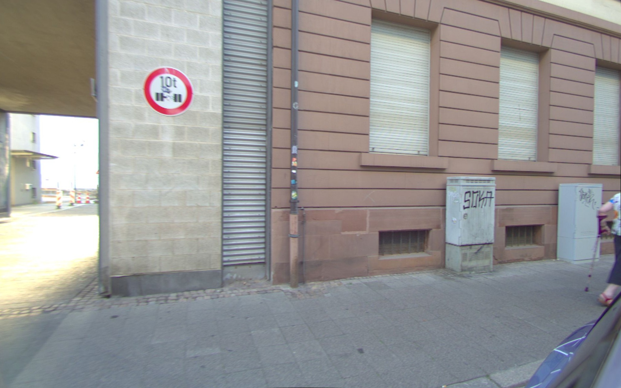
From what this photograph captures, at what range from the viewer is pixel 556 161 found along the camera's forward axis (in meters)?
6.22

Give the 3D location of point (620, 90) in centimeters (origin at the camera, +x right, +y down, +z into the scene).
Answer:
(719, -221, 736)

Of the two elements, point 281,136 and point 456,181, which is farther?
point 456,181

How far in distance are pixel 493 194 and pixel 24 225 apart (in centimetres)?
1385

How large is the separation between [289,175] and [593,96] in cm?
676

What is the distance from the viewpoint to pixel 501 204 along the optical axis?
5867 millimetres

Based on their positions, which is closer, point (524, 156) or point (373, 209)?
point (373, 209)

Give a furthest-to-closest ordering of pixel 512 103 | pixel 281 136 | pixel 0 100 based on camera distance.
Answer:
1. pixel 0 100
2. pixel 512 103
3. pixel 281 136

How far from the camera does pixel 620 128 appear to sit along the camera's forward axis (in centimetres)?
735

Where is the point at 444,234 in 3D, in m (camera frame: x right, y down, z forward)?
(2.34, 0.72, 5.43)

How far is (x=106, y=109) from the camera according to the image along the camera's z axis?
3.87 m

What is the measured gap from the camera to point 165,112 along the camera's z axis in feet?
13.0

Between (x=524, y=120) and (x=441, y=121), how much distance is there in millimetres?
2193

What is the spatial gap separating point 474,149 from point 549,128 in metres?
2.00

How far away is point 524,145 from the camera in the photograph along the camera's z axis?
20.9ft

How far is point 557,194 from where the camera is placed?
6.36m

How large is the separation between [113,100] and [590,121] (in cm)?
866

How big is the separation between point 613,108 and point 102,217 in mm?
10246

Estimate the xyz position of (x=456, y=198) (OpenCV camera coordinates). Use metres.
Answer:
(2.44, 0.13, 5.21)

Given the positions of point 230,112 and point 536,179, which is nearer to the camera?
point 230,112

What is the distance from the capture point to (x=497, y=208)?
5.79 m

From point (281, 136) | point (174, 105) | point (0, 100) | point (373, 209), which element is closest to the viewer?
point (174, 105)

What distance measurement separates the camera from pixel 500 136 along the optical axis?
592cm
